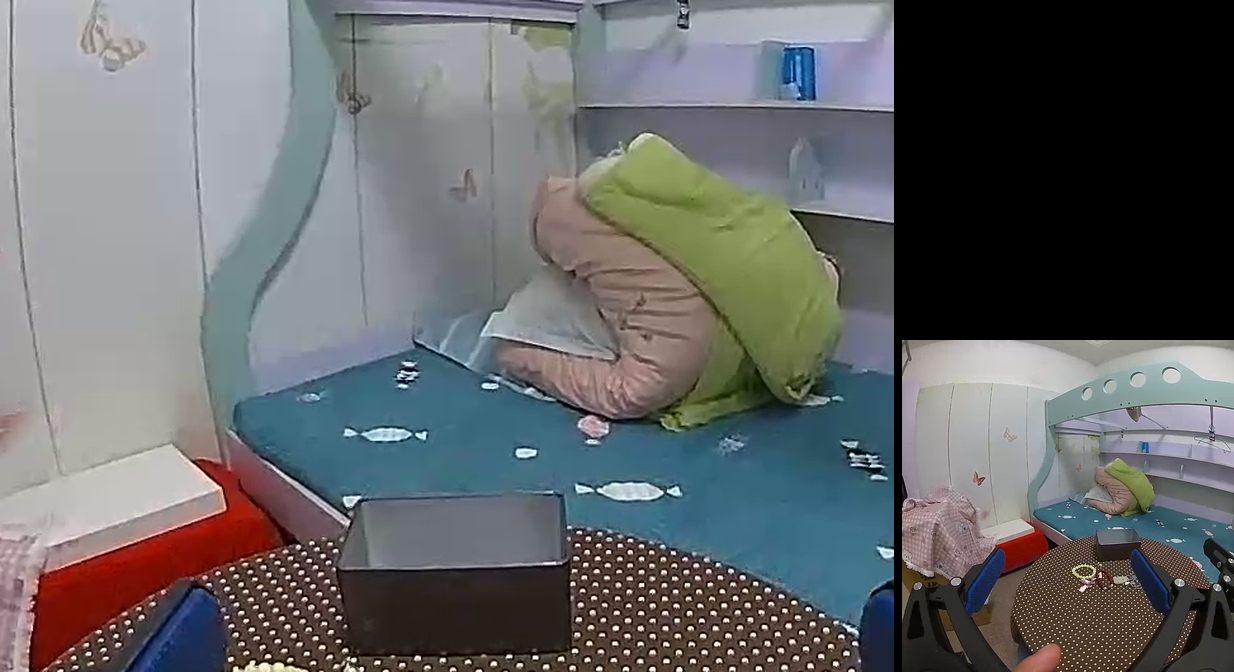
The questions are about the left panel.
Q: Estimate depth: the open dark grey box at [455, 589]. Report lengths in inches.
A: 17.9 inches
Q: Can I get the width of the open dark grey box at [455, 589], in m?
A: 0.141 metres
